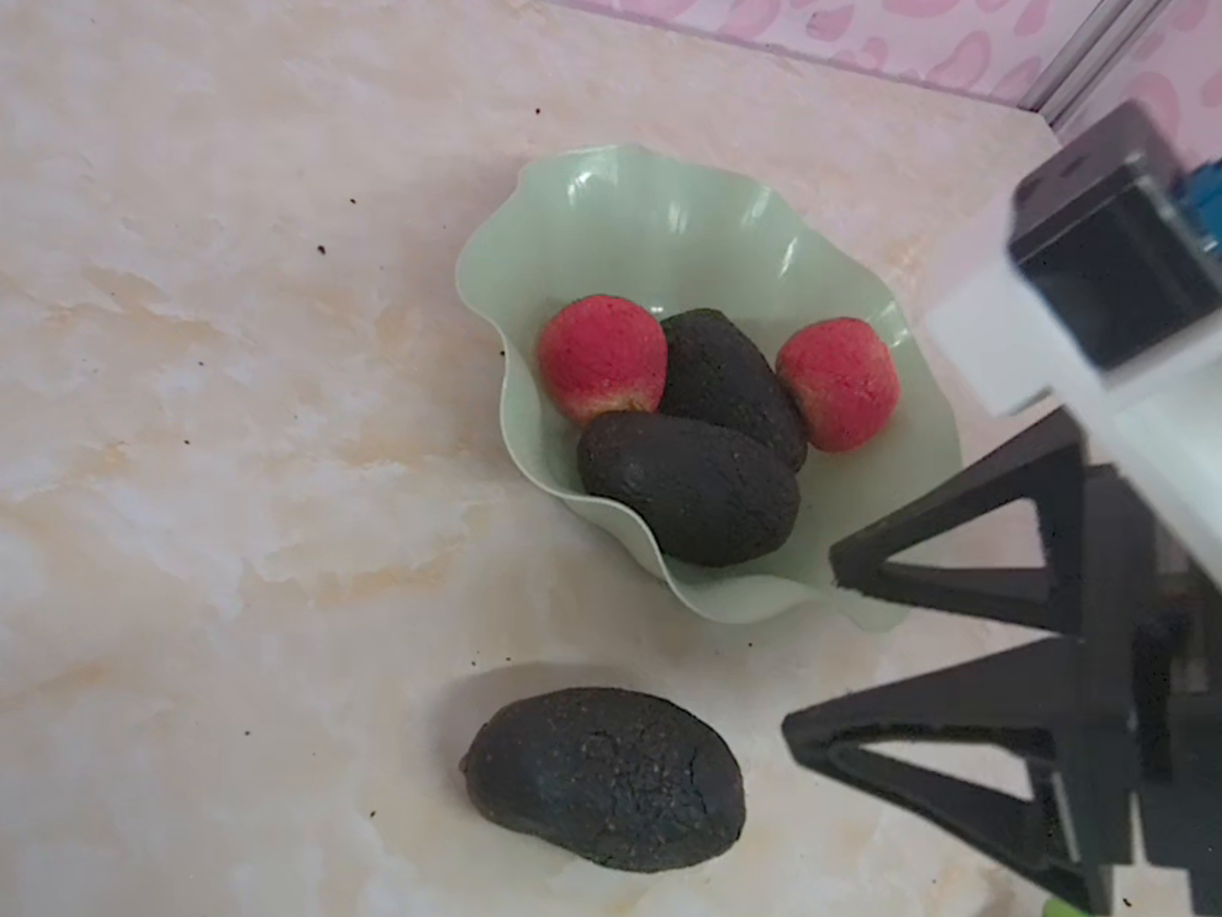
[request] Could you tell me how long the dark avocado at (607, 771) is in the real world? [centimeters] Number only.
[reply] 8.6
[request] Let me know the depth of the red fruit at (840, 376). [centimeters] Number only.
[reply] 41.9
[request] Need depth of the dark avocado at (607, 771) from the camera. [centimeters] Number only.
[reply] 29.8
